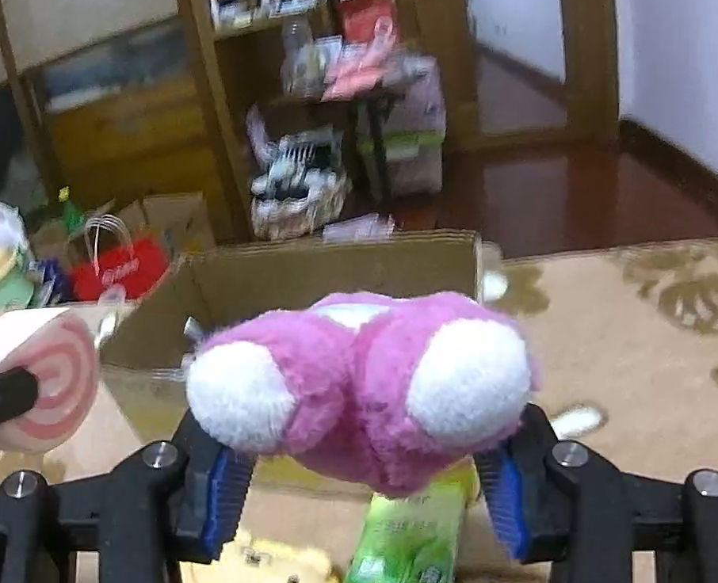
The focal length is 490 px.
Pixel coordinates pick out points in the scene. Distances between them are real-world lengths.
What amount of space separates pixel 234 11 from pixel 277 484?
4.228 ft

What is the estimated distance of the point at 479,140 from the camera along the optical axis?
194.8cm

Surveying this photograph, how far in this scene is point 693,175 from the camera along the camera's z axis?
1.411 m

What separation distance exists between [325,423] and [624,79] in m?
2.208

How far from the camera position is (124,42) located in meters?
1.253

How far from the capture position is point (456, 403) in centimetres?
7.4

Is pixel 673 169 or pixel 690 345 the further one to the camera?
pixel 673 169

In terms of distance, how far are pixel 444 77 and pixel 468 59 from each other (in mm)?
123

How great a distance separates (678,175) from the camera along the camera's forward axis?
1511mm

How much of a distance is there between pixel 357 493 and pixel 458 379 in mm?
250

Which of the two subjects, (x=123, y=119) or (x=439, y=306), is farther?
(x=123, y=119)

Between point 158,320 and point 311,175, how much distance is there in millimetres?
1087

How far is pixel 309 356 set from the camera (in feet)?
0.276

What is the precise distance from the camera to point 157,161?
1.437 m

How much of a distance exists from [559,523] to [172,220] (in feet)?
4.367

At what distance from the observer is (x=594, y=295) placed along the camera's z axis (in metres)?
0.409

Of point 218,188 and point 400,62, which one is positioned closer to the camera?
point 400,62

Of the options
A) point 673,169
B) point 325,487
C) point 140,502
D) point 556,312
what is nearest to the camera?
point 140,502

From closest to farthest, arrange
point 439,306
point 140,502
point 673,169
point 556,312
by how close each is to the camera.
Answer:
point 140,502 < point 439,306 < point 556,312 < point 673,169

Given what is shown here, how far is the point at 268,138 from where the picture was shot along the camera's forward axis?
61.13 inches

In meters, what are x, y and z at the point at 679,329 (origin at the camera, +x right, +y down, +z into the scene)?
(0.265, 0.039, 0.344)

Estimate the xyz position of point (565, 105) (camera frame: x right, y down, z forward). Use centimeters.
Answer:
(88.9, -77.8, 185.4)

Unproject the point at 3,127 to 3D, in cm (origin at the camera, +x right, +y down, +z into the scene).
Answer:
(-133.0, -56.3, 138.9)
